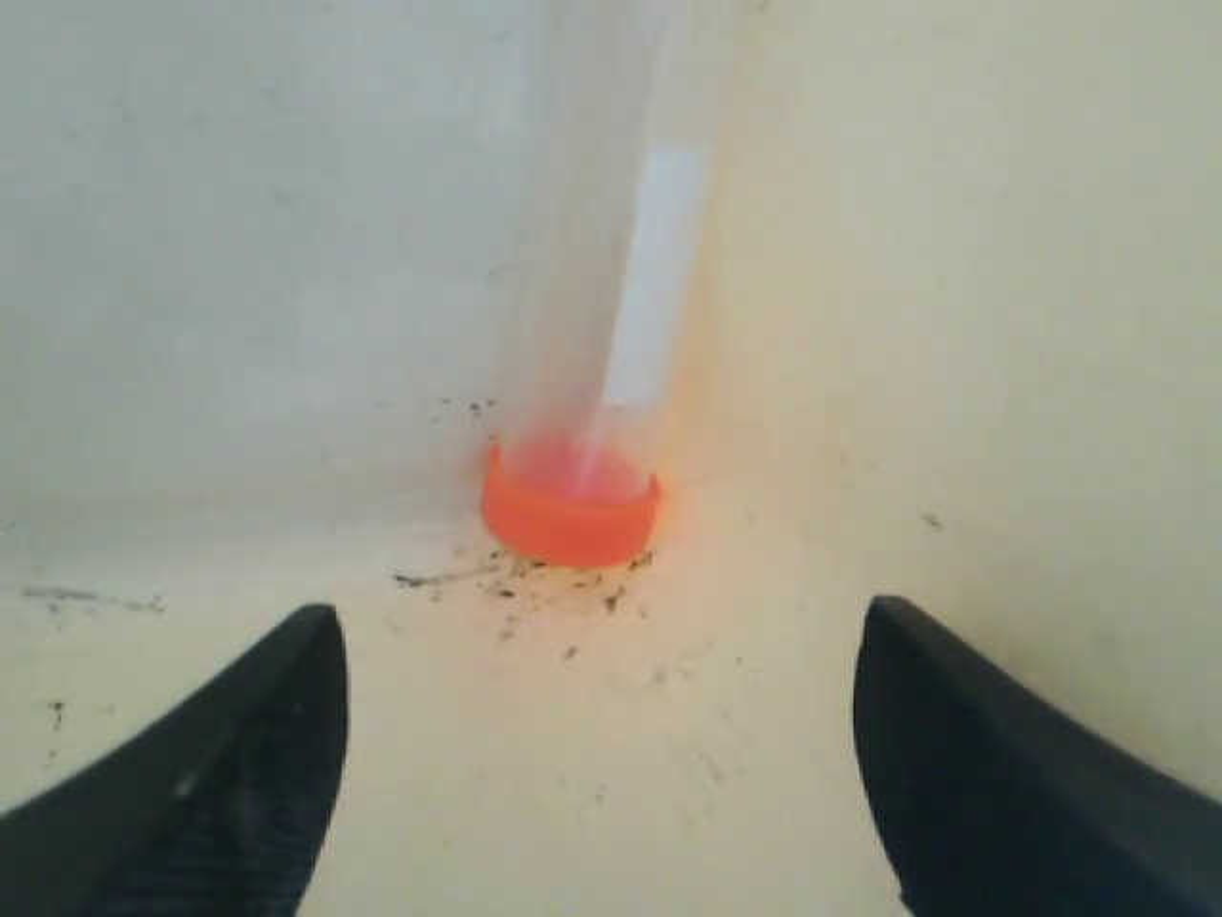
width check, the orange-red screw cap seen at <566, 507> vs 0.04 meters: is it wider
Answer yes or no.
No.
Estimate the camera's range to the orange-red screw cap seen at <566, 507>.
0.196 meters.
